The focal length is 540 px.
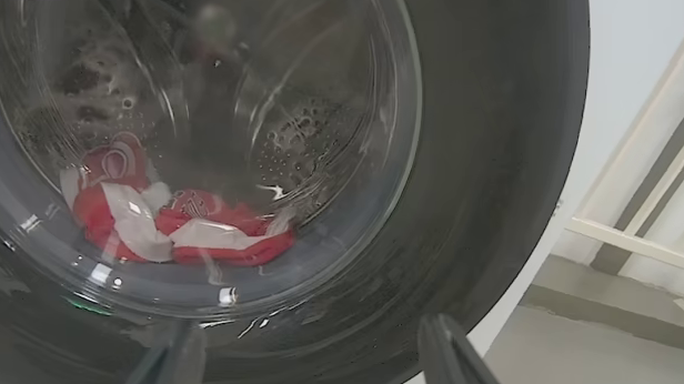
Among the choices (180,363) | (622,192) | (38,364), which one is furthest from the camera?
(622,192)

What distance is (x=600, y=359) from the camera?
51.85 inches

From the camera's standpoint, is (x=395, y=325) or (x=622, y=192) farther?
(x=622, y=192)

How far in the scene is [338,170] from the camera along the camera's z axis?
0.43 metres

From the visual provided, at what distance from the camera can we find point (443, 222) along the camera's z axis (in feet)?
1.22

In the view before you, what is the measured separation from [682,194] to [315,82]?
1.56 metres

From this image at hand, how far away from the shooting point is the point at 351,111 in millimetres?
405

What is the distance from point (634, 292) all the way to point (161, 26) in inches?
65.68

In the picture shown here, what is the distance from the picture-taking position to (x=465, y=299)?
1.255 ft

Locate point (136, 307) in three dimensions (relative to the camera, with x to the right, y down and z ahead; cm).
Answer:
(-15.9, 9.0, 40.6)

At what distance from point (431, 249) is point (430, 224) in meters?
0.02

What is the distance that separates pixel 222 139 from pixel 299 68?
8.8cm

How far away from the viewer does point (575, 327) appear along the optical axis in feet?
4.72

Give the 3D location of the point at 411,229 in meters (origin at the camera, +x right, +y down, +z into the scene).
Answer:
(0.048, 0.027, 0.377)

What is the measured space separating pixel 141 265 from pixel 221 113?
13.8cm

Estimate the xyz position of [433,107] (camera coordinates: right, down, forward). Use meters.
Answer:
(0.056, -0.051, 0.346)

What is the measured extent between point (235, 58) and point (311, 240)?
0.15 m

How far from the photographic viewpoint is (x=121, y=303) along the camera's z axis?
0.40m

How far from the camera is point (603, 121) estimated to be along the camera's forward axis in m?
0.39

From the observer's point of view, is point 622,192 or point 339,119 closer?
point 339,119

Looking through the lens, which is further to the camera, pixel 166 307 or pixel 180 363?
pixel 166 307

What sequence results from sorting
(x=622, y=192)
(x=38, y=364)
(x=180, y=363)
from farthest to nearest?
(x=622, y=192), (x=38, y=364), (x=180, y=363)

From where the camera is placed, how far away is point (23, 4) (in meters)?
0.37
